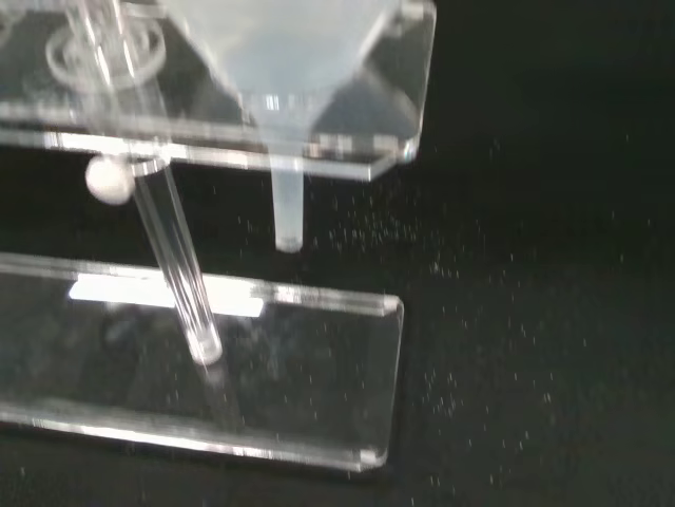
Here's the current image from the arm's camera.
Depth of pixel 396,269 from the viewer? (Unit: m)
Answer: 0.380
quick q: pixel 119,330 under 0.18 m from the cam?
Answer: No.
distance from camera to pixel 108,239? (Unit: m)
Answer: 0.398
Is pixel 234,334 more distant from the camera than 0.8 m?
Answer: No.
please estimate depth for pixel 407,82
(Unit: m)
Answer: 0.186
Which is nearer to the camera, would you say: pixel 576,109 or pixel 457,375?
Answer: pixel 457,375
